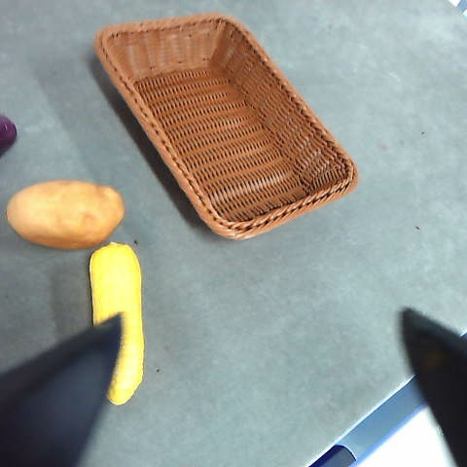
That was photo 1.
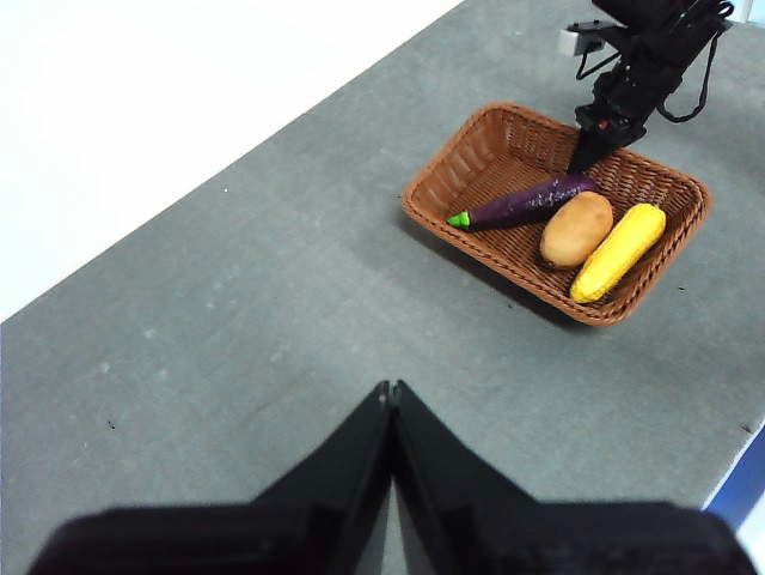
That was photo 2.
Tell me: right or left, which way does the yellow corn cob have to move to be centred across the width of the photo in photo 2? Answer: left
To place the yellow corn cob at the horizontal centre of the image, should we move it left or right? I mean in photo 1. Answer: right
